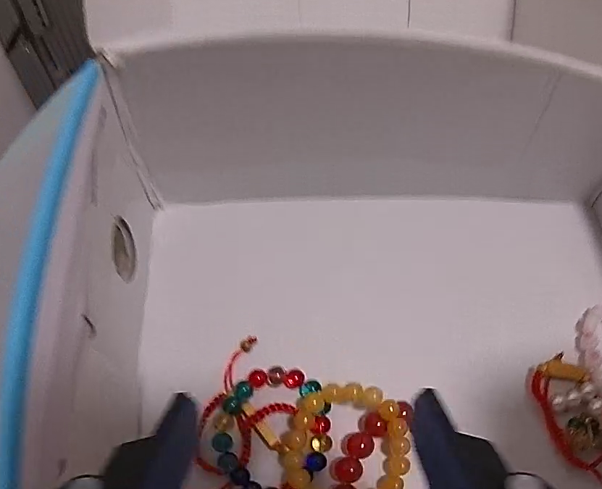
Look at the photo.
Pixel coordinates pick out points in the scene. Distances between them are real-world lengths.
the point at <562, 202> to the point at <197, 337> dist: 276 mm
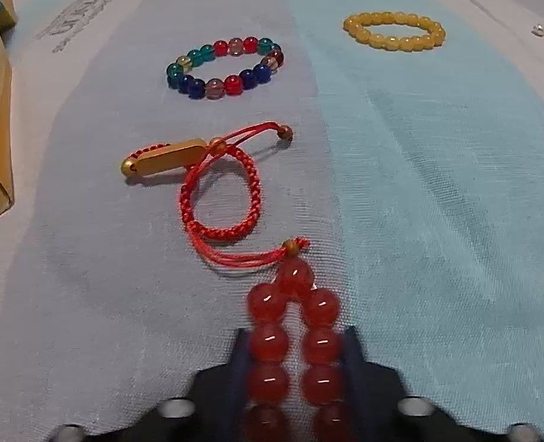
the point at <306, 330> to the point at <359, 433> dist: 42 mm
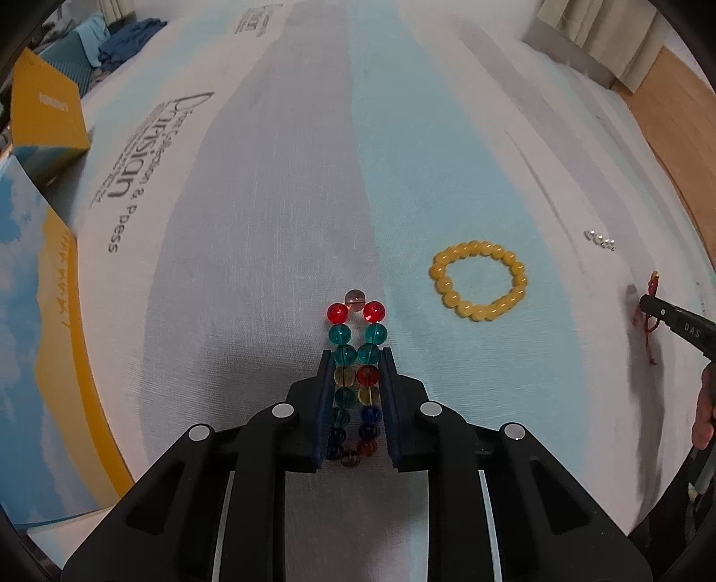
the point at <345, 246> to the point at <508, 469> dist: 144 mm
